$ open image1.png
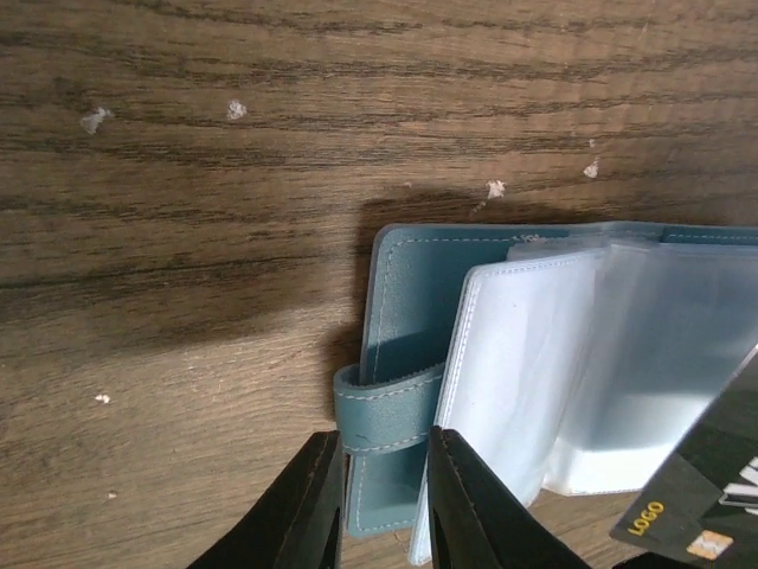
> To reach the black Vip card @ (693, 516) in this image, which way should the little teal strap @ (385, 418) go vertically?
down
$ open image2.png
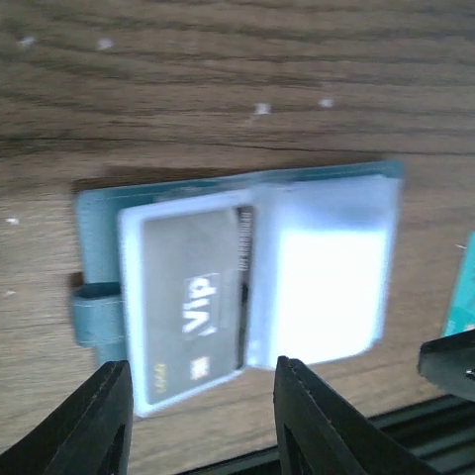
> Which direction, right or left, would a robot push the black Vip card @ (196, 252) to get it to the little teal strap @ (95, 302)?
left
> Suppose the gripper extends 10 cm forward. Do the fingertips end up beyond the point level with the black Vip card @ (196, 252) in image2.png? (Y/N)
Y
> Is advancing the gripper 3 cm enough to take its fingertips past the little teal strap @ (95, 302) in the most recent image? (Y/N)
N
